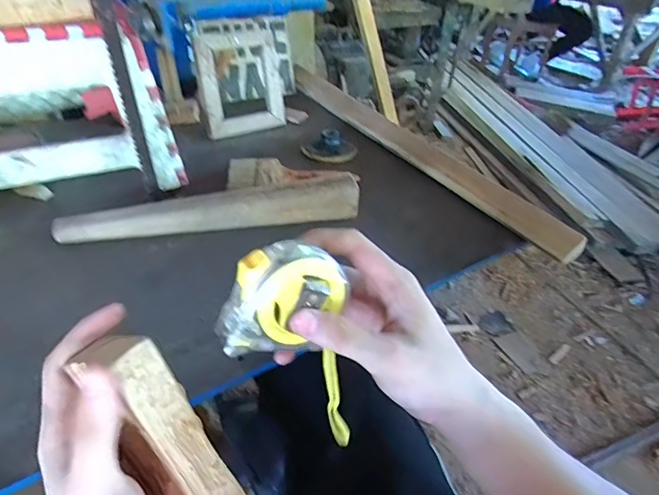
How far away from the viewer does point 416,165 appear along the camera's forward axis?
2.268 ft

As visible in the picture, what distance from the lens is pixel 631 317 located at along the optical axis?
1481mm

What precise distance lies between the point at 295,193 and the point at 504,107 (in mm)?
2367

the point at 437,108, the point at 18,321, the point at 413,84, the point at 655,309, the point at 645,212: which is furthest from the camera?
the point at 437,108

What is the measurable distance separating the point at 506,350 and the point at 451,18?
166.3 cm

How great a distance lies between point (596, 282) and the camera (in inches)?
63.93

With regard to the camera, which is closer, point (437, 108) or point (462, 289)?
point (462, 289)

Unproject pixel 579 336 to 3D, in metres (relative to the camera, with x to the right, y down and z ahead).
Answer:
(0.812, 0.288, 1.423)

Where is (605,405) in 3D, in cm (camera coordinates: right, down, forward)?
(76.5, 43.8, 121.8)

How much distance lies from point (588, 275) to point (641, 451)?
0.70 m

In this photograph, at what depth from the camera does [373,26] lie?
136.8 centimetres

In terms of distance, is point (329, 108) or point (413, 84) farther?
point (413, 84)

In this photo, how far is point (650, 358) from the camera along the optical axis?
4.414ft

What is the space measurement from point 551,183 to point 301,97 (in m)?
1.42

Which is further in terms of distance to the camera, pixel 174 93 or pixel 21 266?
pixel 174 93

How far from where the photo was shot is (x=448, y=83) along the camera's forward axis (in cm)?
248.7

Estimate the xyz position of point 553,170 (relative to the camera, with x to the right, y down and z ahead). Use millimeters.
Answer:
(1000, -344, 1960)

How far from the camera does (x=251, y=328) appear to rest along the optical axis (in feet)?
0.81

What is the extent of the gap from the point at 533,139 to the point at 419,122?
585 mm

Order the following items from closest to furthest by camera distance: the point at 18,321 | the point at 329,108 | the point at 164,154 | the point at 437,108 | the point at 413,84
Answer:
the point at 18,321 → the point at 164,154 → the point at 329,108 → the point at 413,84 → the point at 437,108

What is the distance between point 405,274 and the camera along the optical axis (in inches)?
11.24

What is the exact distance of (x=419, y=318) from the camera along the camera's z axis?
0.893ft

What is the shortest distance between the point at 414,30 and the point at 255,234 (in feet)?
6.98
